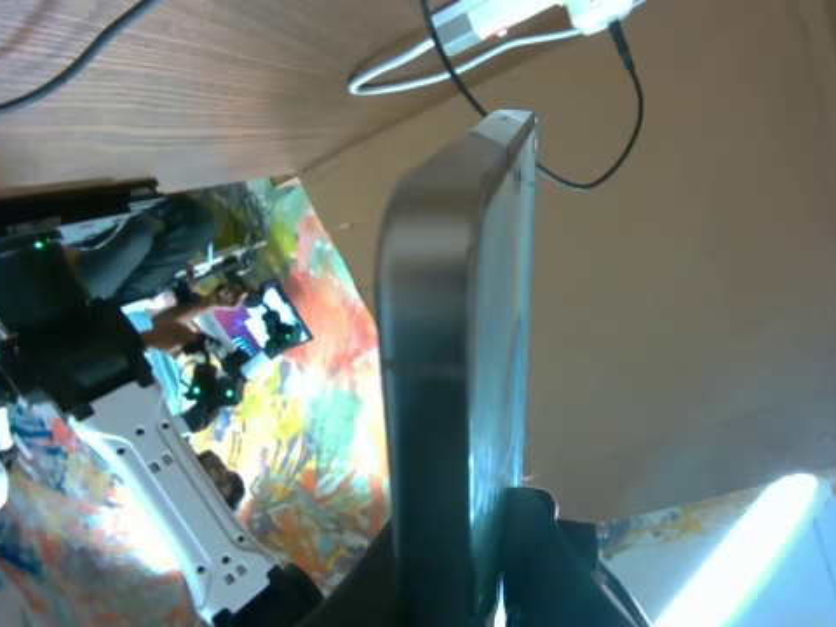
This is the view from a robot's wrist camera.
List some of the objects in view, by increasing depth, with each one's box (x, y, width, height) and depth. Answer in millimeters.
1. white cable: [348, 30, 234, 66], 537 mm
2. fluorescent light: [655, 474, 174, 153], 2168 mm

